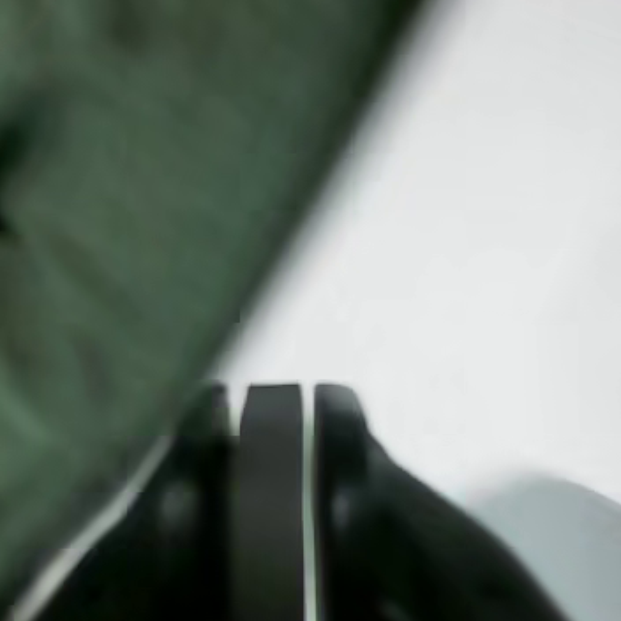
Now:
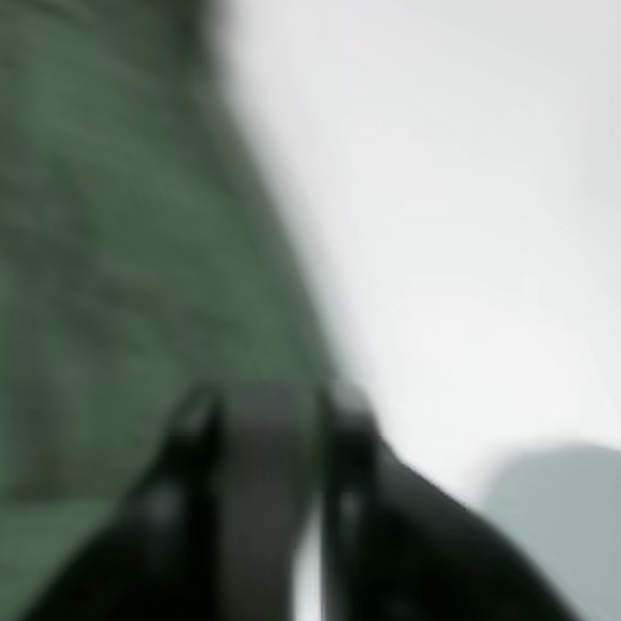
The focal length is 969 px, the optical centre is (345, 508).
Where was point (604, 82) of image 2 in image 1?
out of view
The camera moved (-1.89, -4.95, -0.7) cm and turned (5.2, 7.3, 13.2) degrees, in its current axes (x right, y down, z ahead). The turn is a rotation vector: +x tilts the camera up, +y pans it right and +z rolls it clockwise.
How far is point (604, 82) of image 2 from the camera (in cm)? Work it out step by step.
Same point in image 1: out of view, so can't triangulate
Depth by eye ≈ 14.3 cm
